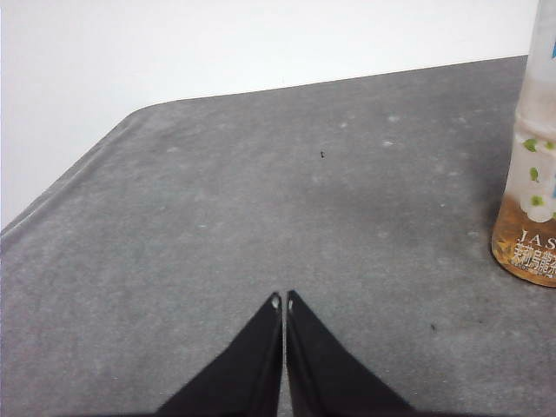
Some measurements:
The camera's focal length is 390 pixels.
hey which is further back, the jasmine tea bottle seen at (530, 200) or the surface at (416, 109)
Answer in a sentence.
Between the jasmine tea bottle seen at (530, 200) and the surface at (416, 109), the more distant from the lens is the surface at (416, 109).
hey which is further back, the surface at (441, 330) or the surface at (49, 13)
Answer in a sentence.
Between the surface at (441, 330) and the surface at (49, 13), the more distant from the lens is the surface at (49, 13).
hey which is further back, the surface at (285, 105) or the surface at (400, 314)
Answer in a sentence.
Between the surface at (285, 105) and the surface at (400, 314), the more distant from the lens is the surface at (285, 105).
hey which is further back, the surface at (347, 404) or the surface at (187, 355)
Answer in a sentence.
Between the surface at (347, 404) and the surface at (187, 355), the more distant from the lens is the surface at (187, 355).
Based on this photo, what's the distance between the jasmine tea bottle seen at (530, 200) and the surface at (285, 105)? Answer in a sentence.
The straight-line distance between the jasmine tea bottle seen at (530, 200) and the surface at (285, 105) is 45.3cm.
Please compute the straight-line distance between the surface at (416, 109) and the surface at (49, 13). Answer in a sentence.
Going straight from the surface at (416, 109) to the surface at (49, 13) covers 60.6cm.
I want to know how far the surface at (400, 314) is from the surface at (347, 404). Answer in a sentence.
The surface at (347, 404) lies at a distance from the surface at (400, 314) of about 20.9cm.
